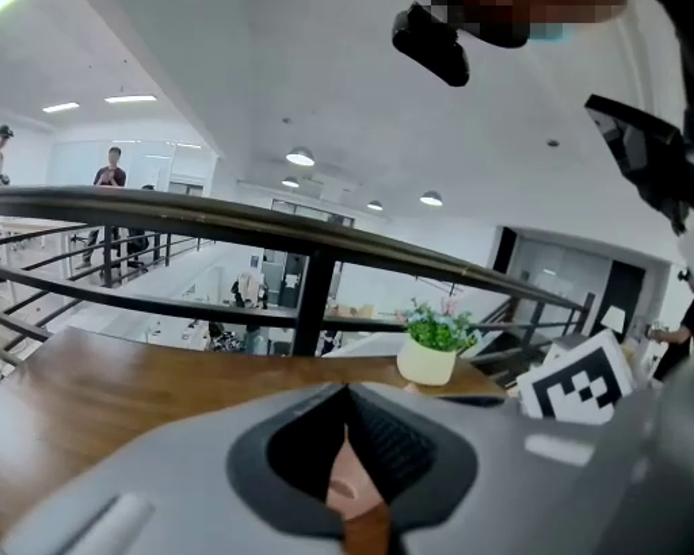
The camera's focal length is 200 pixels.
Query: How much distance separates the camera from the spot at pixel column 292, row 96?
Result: roughly 102.0 inches
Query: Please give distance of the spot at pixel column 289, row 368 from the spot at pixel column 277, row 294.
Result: roughly 261.8 inches
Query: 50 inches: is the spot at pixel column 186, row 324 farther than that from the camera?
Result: yes
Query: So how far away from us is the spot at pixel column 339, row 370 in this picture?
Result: roughly 14.9 inches
